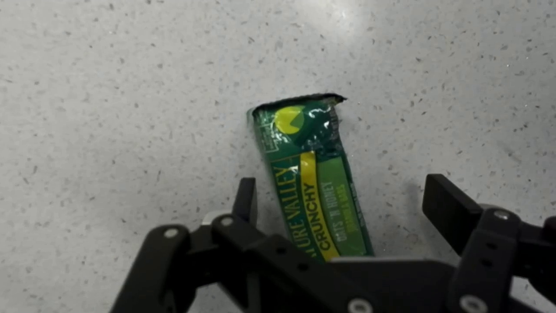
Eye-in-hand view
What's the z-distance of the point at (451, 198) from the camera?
About 13 centimetres
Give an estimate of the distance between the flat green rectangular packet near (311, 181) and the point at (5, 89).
About 17 centimetres
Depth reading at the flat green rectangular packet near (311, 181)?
About 15 centimetres
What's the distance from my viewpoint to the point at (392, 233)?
About 18 centimetres
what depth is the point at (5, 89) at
About 17 centimetres
